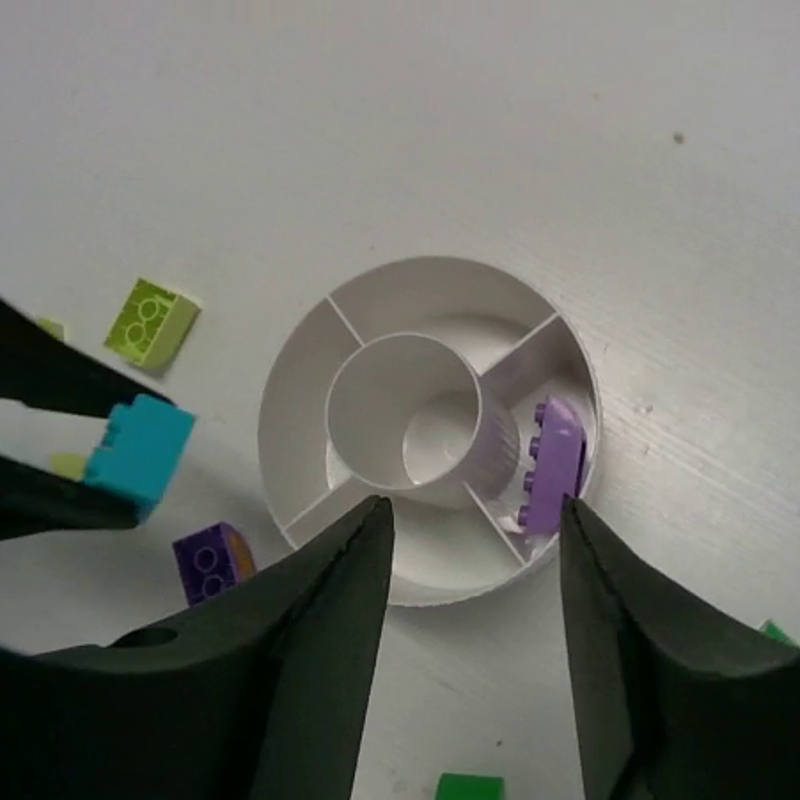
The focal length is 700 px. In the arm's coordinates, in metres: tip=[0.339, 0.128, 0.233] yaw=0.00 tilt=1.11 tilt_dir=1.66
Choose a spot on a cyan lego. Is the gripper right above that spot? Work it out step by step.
Cyan lego: pixel (135, 460)
Going straight down, the gripper lands at: (544, 548)
Offset right in the image ≈ -0.117 m
Offset up in the image ≈ 0.022 m
Image right, in the arm's axes = (cos(yaw), sin(yaw)) = (cos(0.00), sin(0.00)) = (1.000, 0.000)
Image up, in the arm's axes = (-sin(yaw), cos(yaw)) = (0.000, 1.000)
Move = offset right · image right + offset up · image up = -0.117 · (1.000, 0.000) + 0.022 · (0.000, 1.000) = (-0.117, 0.022) m
Target = tip + move = (0.339, 0.128) + (-0.117, 0.022) = (0.222, 0.150) m
Distance to move = √((-0.117)² + 0.022²) = 0.119 m
Lined up (within 0.02 m)? 0.119 ≥ 0.02, so no
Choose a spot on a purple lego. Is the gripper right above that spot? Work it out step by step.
Purple lego: pixel (557, 451)
Going straight down, the gripper lands at: (544, 548)
Offset right in the image ≈ 0.003 m
Offset up in the image ≈ 0.045 m
Image right, in the arm's axes = (cos(yaw), sin(yaw)) = (cos(0.00), sin(0.00)) = (1.000, 0.000)
Image up, in the arm's axes = (-sin(yaw), cos(yaw)) = (0.000, 1.000)
Move = offset right · image right + offset up · image up = 0.003 · (1.000, 0.000) + 0.045 · (0.000, 1.000) = (0.003, 0.045) m
Target = tip + move = (0.339, 0.128) + (0.003, 0.045) = (0.342, 0.173) m
Distance to move = √(0.003² + 0.045²) = 0.045 m
Lined up (within 0.02 m)? 0.045 ≥ 0.02, so no
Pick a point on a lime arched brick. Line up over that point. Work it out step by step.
Lime arched brick: pixel (155, 320)
Going straight down, the gripper lands at: (544, 548)
Offset right in the image ≈ -0.239 m
Offset up in the image ≈ 0.137 m
Image right, in the arm's axes = (cos(yaw), sin(yaw)) = (cos(0.00), sin(0.00)) = (1.000, 0.000)
Image up, in the arm's axes = (-sin(yaw), cos(yaw)) = (0.000, 1.000)
Move = offset right · image right + offset up · image up = -0.239 · (1.000, 0.000) + 0.137 · (0.000, 1.000) = (-0.239, 0.137) m
Target = tip + move = (0.339, 0.128) + (-0.239, 0.137) = (0.100, 0.265) m
Distance to move = √((-0.239)² + 0.137²) = 0.275 m
Lined up to begin with (within 0.02 m)? 0.275 ≥ 0.02, so no
